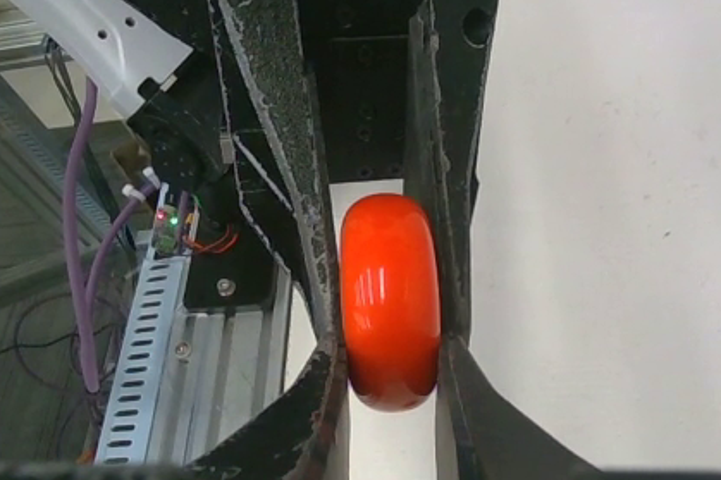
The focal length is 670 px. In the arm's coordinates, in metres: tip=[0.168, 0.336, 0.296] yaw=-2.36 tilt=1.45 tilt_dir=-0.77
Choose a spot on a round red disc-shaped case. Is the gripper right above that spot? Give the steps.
Round red disc-shaped case: at (388, 248)
Going straight down, the gripper lands at: (397, 349)
Offset right in the image ≈ 0.002 m
Offset up in the image ≈ 0.009 m
Image right, in the arm's axes = (cos(yaw), sin(yaw)) = (cos(-2.36), sin(-2.36)) = (-0.710, -0.704)
Image up, in the arm's axes = (-sin(yaw), cos(yaw)) = (0.704, -0.710)
Move = offset right × image right + offset up × image up = 0.002 × (-0.710, -0.704) + 0.009 × (0.704, -0.710) = (0.005, -0.008) m
Target = tip + move = (0.168, 0.336) + (0.005, -0.008) = (0.173, 0.328) m
Length of the move = √(0.005² + (-0.008)²) = 0.009 m
Lined up (within 0.02 m)? 0.009 < 0.02, so yes
